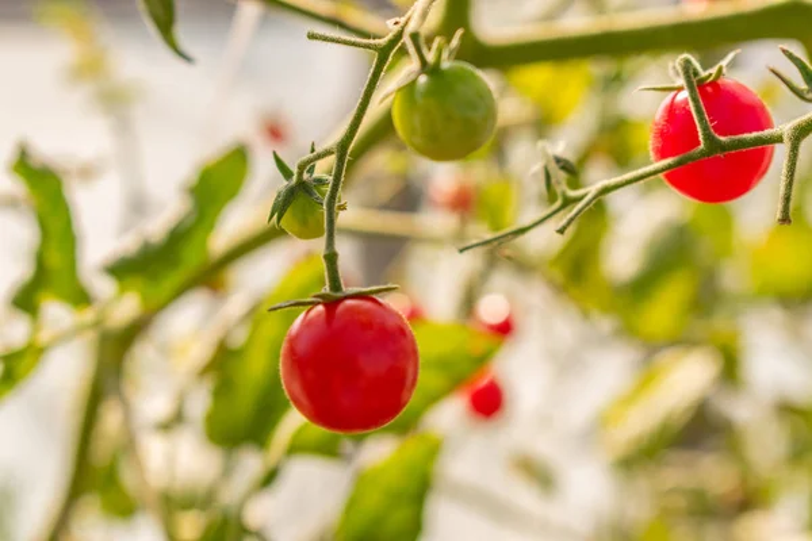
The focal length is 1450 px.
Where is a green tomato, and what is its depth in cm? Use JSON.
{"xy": [445, 112], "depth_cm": 26.9}
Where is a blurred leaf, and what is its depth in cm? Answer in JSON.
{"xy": [259, 368], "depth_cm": 40.8}
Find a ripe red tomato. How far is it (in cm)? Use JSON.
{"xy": [349, 364], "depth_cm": 26.3}
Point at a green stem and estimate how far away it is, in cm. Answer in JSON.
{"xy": [639, 176], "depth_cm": 24.8}
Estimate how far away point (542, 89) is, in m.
0.548
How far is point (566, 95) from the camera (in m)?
0.551
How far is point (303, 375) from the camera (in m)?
0.265
